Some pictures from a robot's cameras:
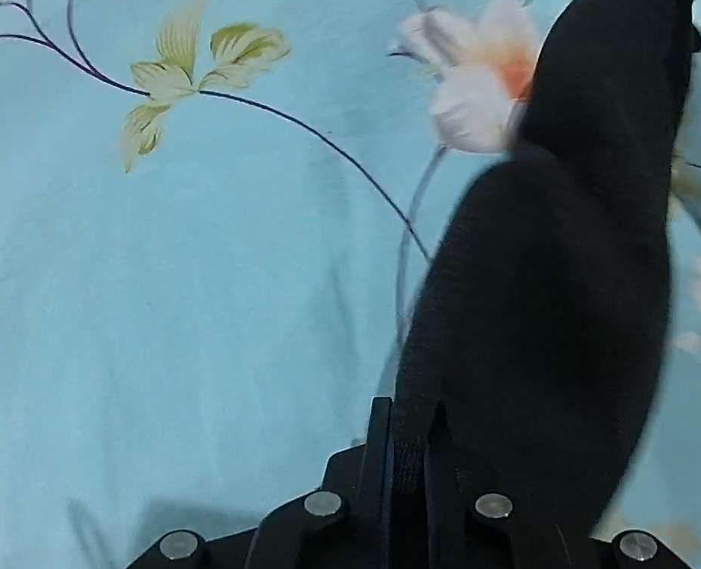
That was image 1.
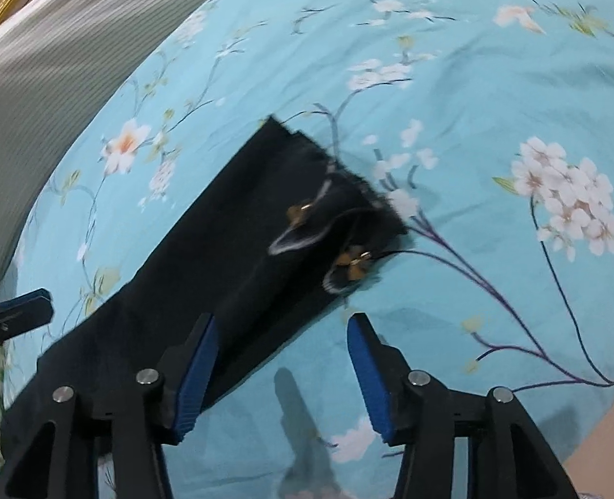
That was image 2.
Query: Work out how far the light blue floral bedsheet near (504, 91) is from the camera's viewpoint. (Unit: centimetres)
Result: 15.0 centimetres
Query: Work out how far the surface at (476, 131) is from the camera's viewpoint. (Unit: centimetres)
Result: 14.9 centimetres
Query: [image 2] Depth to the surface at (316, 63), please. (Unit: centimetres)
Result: 23.4 centimetres
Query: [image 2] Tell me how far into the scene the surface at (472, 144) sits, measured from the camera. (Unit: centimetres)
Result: 14.8 centimetres
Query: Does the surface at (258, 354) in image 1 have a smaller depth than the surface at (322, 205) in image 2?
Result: no
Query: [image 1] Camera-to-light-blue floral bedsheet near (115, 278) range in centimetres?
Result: 16.1 centimetres
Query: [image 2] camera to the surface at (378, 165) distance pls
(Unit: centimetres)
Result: 17.0 centimetres
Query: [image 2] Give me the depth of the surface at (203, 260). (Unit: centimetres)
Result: 17.8 centimetres
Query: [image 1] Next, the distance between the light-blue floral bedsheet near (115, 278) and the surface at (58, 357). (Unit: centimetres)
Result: 3.9 centimetres
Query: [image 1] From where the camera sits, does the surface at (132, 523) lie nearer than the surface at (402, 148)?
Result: yes
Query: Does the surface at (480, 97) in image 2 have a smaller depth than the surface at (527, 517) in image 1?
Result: no
